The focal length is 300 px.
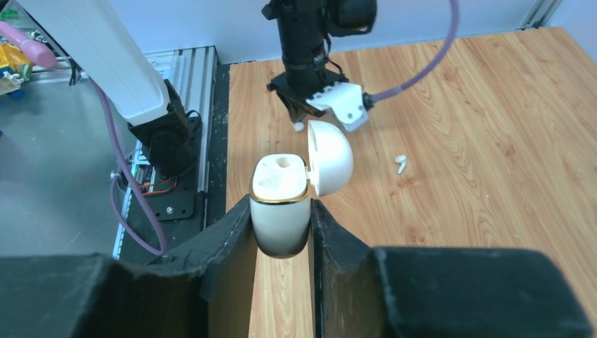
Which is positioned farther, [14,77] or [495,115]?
[14,77]

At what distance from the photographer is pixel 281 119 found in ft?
1.807

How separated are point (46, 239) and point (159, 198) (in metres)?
0.180

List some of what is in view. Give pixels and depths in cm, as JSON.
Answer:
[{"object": "white charging case", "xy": [280, 225], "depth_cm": 10.4}]

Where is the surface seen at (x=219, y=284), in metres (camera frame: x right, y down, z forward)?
(-0.017, 0.027, 0.069)

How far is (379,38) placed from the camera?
2.205 feet

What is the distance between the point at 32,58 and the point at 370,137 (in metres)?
0.718

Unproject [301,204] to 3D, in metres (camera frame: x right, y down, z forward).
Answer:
(0.002, 0.013, 0.102)

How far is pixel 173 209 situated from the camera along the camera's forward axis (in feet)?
1.521

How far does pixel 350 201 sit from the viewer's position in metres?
0.459

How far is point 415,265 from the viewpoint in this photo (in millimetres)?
34

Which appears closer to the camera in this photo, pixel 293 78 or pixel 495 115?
pixel 293 78

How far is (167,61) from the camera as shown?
0.653 meters

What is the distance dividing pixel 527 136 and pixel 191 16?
660 millimetres

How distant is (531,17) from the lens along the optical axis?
2.198 feet

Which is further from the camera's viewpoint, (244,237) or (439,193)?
(439,193)

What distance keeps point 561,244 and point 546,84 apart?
313 mm

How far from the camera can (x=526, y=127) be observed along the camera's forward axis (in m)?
0.507
